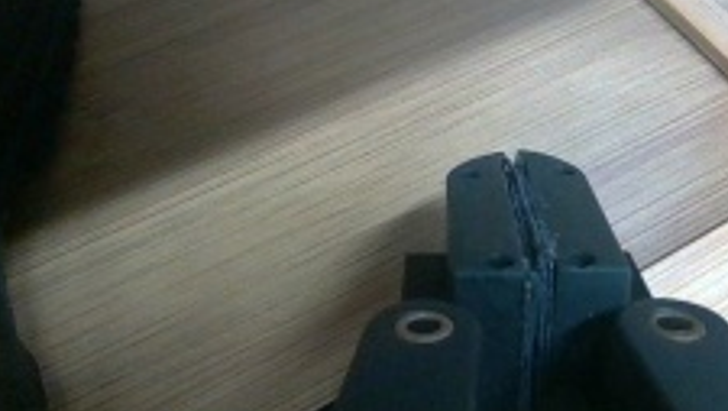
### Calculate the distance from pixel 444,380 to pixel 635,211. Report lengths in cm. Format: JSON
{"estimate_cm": 6.7}

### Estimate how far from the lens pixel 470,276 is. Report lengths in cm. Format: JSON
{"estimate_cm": 7.3}

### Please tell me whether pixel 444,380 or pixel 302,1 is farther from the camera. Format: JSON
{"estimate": "pixel 302,1"}

